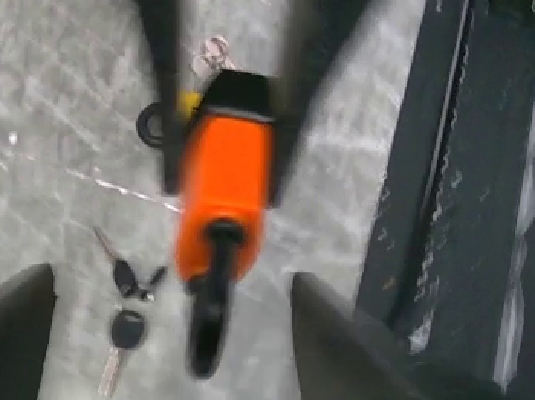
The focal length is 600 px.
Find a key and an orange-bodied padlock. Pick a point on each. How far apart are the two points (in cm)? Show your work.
Key: pixel (129, 327), depth ≈ 36.8 cm
Orange-bodied padlock: pixel (231, 129), depth ≈ 14.5 cm
Offset across the image ≈ 10.4 cm
Depth offset = 36.8 − 14.5 = 22.3 cm
Distance = √(offset across the image² + depth offset²) = √(10.4² + 22.3²) = 24.6 cm
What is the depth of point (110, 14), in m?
0.45
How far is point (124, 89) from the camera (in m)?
0.43
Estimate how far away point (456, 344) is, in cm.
39.2
